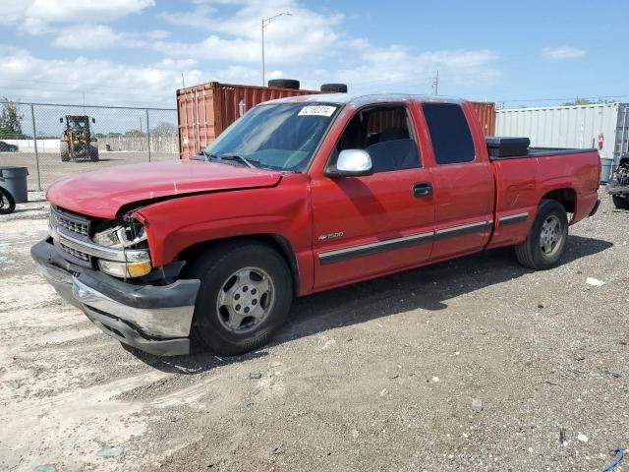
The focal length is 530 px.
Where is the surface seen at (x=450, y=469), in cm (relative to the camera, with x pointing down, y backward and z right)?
(119, -268, 69)

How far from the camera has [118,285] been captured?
3.41m

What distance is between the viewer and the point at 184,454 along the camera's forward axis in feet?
9.20

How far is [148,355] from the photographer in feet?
13.1

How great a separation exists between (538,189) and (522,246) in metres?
0.69

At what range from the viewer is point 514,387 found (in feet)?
11.4

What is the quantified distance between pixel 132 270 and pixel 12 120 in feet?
166

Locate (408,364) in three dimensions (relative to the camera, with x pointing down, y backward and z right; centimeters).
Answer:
(93, -382, 68)

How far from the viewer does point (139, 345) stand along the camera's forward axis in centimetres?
346

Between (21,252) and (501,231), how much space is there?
6195 mm

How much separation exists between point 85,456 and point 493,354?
2845 mm

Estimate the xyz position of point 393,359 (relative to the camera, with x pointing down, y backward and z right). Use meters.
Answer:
(0.91, -3.89, 0.58)

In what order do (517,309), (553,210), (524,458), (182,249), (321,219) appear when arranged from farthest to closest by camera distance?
(553,210), (517,309), (321,219), (182,249), (524,458)

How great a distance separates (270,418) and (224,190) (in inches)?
59.9

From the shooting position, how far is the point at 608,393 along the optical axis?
11.2 feet

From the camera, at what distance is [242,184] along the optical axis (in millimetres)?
3715

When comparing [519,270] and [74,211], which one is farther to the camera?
[519,270]

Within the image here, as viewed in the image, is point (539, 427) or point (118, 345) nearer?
point (539, 427)

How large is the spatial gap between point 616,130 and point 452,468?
1755 centimetres

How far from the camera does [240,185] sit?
3.70 metres

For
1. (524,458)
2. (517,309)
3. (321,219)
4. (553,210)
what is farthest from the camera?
(553,210)

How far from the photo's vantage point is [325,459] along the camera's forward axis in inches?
108
